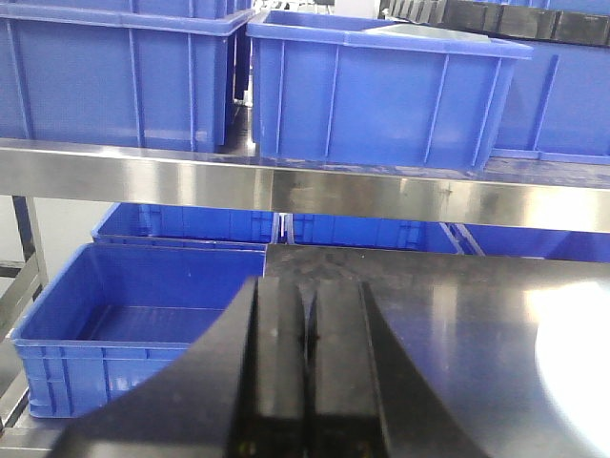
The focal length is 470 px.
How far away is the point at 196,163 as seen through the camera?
56.0 centimetres

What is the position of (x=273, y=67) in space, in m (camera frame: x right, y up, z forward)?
(-0.025, 0.175, 0.577)

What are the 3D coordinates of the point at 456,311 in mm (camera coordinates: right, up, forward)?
(171, -108, 496)

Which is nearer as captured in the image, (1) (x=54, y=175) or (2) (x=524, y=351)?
(2) (x=524, y=351)

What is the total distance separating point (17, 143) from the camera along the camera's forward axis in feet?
1.863

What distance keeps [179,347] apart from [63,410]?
240 mm

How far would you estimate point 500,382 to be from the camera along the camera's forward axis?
0.408 meters

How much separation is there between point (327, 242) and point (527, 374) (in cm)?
101.8

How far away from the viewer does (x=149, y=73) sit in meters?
0.566

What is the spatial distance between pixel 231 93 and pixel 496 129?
37.3cm

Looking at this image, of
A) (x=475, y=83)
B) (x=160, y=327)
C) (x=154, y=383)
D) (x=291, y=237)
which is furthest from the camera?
(x=291, y=237)

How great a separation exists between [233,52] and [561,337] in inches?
20.90

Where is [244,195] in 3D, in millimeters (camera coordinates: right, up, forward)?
(-60, 18, 575)

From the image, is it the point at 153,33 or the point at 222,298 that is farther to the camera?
the point at 222,298

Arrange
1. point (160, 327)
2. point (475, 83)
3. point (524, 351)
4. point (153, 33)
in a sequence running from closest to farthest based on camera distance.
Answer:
point (524, 351) → point (153, 33) → point (475, 83) → point (160, 327)

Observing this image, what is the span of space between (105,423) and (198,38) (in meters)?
0.544

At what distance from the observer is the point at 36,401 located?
785 millimetres

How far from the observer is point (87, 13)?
0.517 m

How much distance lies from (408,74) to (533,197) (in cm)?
21.5

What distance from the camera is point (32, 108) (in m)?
0.578

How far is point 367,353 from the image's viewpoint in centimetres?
8.8

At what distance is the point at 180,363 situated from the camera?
0.264 ft

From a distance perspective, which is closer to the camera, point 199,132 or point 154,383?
point 154,383
